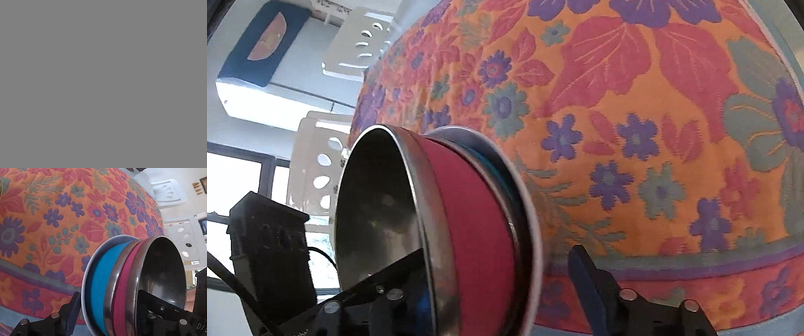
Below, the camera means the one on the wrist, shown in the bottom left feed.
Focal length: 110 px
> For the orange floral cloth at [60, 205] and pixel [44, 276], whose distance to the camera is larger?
The orange floral cloth at [60, 205].
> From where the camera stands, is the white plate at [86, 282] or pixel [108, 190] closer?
The white plate at [86, 282].
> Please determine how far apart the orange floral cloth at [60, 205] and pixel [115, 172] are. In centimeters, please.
26.2 cm.
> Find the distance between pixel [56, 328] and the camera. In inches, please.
2.2 in.
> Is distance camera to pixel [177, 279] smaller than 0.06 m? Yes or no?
No.
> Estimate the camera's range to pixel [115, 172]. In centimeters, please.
29.9 cm.
